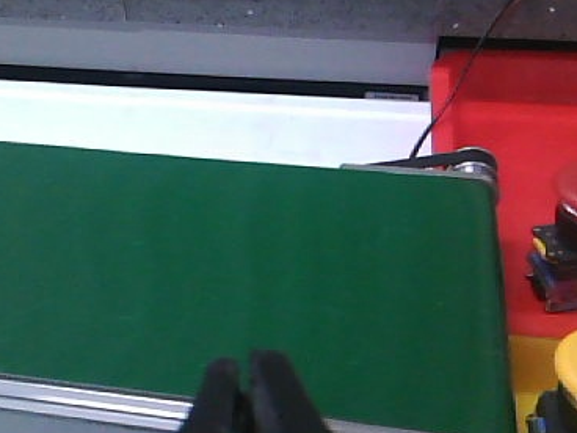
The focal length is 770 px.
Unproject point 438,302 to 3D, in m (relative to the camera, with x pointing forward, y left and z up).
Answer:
(0.336, -0.064, -0.036)

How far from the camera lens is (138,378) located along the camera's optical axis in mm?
305

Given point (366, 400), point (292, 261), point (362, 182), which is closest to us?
point (366, 400)

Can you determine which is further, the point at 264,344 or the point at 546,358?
the point at 546,358

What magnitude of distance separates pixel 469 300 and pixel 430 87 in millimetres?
231

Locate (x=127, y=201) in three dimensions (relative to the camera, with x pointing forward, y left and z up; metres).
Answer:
(0.384, 0.081, 0.007)

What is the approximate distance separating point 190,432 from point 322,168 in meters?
0.316

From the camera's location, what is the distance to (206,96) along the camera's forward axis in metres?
0.580

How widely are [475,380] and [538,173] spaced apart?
0.770 ft

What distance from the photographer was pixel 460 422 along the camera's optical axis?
292 mm

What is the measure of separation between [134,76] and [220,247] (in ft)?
0.914

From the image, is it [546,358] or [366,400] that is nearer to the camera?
[366,400]

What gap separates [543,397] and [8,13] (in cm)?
43.8

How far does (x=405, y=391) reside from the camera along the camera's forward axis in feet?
0.990

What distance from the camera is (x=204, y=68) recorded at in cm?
58.2

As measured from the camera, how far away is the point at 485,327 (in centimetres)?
32.6

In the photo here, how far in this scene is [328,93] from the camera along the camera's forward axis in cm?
58.2

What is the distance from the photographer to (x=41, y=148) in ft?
1.361

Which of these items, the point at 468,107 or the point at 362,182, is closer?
the point at 362,182

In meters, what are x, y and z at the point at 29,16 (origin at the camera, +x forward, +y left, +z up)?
(0.550, 0.188, 0.145)

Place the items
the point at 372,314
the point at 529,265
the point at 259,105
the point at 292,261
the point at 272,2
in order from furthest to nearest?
1. the point at 259,105
2. the point at 272,2
3. the point at 529,265
4. the point at 292,261
5. the point at 372,314

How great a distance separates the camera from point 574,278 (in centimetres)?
40.0

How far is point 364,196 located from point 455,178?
0.048 metres
